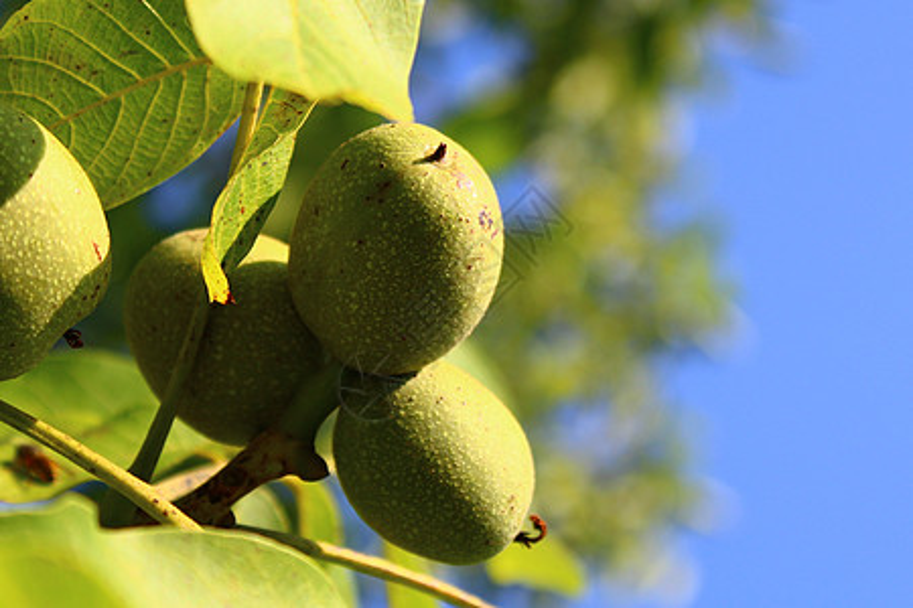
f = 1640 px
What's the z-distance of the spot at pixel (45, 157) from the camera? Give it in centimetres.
In camera coordinates, the spot at pixel (45, 157) has a depth of 28.1 cm.
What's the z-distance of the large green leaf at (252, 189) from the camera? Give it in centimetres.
In camera coordinates, the large green leaf at (252, 189) has a depth of 29.0 cm.
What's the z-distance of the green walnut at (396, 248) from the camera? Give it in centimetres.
In camera coordinates, the green walnut at (396, 248) has a depth of 30.1 cm.
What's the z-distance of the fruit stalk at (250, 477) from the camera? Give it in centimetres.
In camera coordinates, the fruit stalk at (250, 477) has a depth of 31.6 cm.
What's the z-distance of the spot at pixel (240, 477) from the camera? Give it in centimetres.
In camera coordinates, the spot at pixel (240, 477) has a depth of 31.5 cm.
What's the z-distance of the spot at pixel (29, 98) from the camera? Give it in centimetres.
In camera coordinates, the spot at pixel (29, 98) has a depth of 31.3 cm.
